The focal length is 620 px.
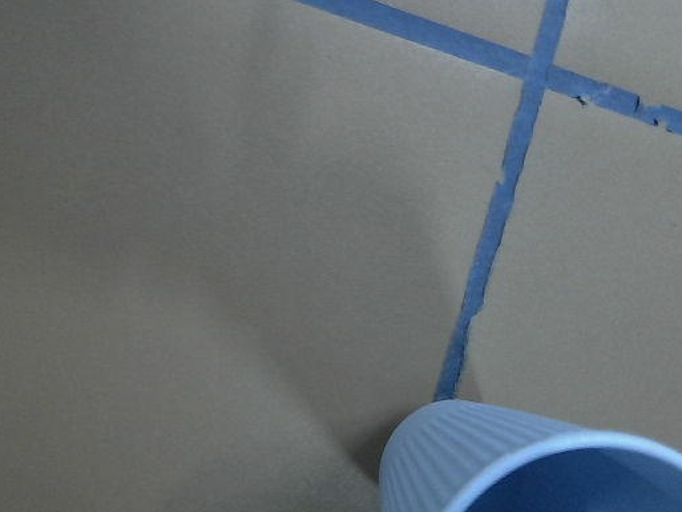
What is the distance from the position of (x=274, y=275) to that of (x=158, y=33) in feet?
0.31

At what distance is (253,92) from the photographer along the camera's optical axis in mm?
225

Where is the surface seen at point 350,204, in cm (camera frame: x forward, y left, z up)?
(23.5, -0.4, 2.0)

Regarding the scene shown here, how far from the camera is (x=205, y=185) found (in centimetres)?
22.6

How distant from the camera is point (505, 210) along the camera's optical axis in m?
0.25

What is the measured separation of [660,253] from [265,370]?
0.568ft

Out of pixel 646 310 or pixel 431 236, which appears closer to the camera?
pixel 431 236

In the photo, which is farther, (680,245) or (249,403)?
(680,245)

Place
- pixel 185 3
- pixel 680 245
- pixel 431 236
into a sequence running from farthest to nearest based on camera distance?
pixel 680 245 → pixel 431 236 → pixel 185 3

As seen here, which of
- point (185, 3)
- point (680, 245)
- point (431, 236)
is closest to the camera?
point (185, 3)

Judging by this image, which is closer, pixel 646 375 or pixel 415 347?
pixel 415 347

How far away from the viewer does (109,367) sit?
0.742 feet

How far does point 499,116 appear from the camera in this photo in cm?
24.2

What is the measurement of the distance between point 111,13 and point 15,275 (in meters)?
0.10

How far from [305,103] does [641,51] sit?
5.58 inches

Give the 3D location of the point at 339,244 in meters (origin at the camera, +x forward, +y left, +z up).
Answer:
(0.236, 0.000, 0.005)

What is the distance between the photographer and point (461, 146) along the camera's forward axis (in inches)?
9.49

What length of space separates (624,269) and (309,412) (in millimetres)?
144

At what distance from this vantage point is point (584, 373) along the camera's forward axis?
0.853 ft

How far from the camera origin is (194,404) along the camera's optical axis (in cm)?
23.3

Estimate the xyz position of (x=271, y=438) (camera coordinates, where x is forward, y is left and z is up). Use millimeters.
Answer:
(239, 27, -70)

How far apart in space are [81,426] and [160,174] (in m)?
0.10

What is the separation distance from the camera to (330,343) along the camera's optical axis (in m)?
0.24
